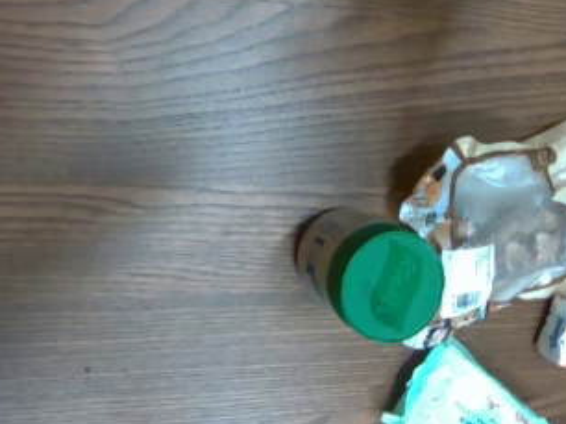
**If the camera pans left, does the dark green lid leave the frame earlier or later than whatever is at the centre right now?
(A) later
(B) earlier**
B

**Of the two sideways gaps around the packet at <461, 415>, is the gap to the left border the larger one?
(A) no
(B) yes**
B

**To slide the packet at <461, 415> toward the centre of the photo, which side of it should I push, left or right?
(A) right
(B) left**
A

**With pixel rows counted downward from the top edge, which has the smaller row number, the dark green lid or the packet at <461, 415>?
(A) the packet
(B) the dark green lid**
B

